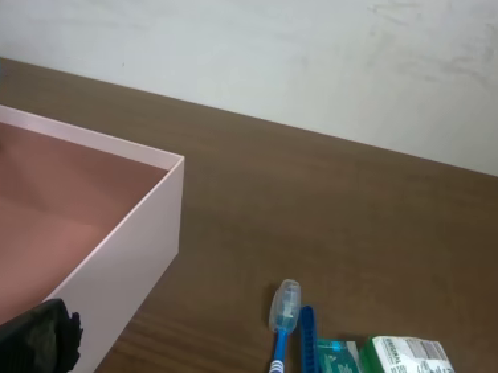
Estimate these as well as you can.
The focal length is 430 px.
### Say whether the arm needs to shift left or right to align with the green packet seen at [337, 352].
Right.

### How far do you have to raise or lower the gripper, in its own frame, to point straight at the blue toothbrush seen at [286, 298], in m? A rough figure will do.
Down: 0.15 meters.

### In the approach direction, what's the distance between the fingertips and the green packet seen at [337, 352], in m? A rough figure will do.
0.14 meters.

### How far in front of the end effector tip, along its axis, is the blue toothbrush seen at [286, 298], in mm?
172 millimeters.

